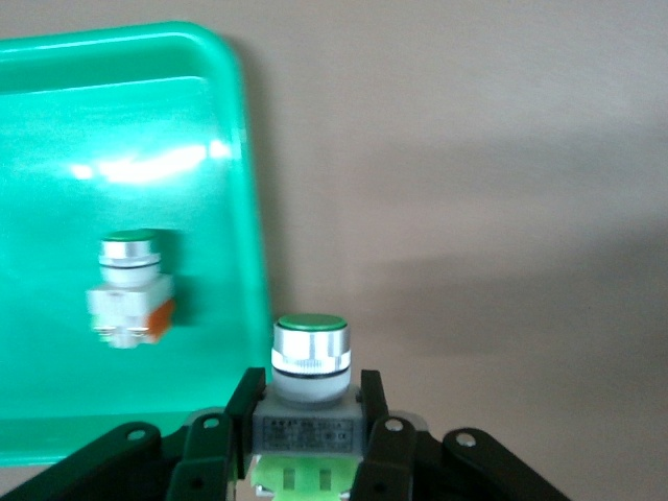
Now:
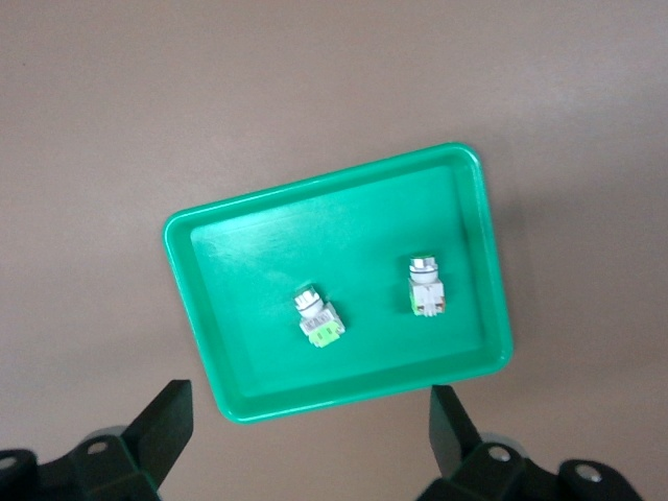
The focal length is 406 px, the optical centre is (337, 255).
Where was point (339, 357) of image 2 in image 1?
[13, 385]
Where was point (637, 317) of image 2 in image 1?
[510, 397]
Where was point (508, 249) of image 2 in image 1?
[303, 250]
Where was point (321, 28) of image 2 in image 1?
out of view
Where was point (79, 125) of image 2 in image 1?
out of view
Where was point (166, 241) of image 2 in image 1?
out of view
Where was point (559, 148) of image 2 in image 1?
[410, 77]
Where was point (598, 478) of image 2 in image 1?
on the gripper
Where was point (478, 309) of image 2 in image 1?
[244, 344]
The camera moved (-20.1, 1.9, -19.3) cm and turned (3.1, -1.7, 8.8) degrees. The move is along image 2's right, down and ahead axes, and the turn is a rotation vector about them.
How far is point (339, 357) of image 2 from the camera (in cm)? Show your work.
In image 1: (13, 385)
Lens distortion: small
With the camera's turn undone = (13, 385) rotated by (-3.1, 1.7, -8.8) degrees = (51, 454)
Shift in x = 51 - 339 = -288 px
Pixels from centre = 51 - 337 = -286 px
Depth = (focal length * move right - pixels from centre * move ahead) / shift = (406 * (-20.1) - (-286) * (-19.3)) / (-288) = (-8160.6 - 5519.8) / (-288) = -13680.4 / (-288) = 47.5 cm
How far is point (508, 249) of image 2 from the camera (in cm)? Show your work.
In image 1: (303, 250)
Lens distortion: small
With the camera's turn undone = (303, 250) rotated by (-3.1, 1.7, -8.8) degrees = (316, 276)
Shift in x = 316 - 508 = -192 px
Pixels from centre = 316 - 337 = -21 px
Depth = (focal length * move right - pixels from centre * move ahead) / shift = (406 * (-20.1) - (-21) * (-19.3)) / (-192) = (-8160.6 - 405.3) / (-192) = -8565.9 / (-192) = 44.6 cm
